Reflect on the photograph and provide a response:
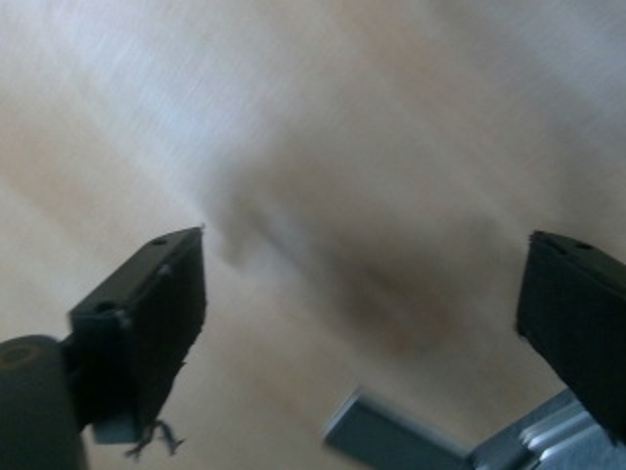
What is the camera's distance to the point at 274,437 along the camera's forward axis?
147mm

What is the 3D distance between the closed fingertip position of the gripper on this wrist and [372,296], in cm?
1.9

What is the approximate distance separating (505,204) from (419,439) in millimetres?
84

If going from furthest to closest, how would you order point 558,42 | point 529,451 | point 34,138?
point 529,451 → point 34,138 → point 558,42

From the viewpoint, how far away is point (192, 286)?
0.299 ft

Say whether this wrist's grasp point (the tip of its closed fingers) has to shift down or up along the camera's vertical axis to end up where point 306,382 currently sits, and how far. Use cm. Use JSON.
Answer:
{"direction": "down", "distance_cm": 4.1}

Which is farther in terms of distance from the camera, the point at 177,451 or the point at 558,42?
the point at 177,451

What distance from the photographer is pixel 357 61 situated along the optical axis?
0.340ft

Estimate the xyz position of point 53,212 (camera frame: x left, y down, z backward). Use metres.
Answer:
(0.076, -0.007, -0.125)

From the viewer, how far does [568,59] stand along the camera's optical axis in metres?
0.099

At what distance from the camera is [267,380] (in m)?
0.139

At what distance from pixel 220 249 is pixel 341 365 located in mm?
53

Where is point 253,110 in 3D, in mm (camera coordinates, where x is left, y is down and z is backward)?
(15, -32, -110)

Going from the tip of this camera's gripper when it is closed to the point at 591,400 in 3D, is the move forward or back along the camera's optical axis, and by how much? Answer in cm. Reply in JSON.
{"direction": "back", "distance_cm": 4.0}

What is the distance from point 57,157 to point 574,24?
13.6 cm

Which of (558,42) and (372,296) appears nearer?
(558,42)

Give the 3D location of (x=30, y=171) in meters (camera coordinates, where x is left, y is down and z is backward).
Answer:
(0.080, -0.018, -0.121)

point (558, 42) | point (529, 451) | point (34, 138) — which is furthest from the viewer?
point (529, 451)

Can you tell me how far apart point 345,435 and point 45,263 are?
0.365 ft

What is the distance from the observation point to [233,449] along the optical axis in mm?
150

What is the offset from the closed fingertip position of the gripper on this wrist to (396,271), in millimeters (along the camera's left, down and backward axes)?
(-13, 4, -10)

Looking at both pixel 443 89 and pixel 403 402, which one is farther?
pixel 403 402

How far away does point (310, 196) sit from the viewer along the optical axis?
0.117 meters

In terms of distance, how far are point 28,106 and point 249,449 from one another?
5.01 inches

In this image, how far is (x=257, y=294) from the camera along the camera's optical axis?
0.422 ft

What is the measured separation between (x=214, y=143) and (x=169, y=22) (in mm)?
31

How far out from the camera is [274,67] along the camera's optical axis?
0.106 metres
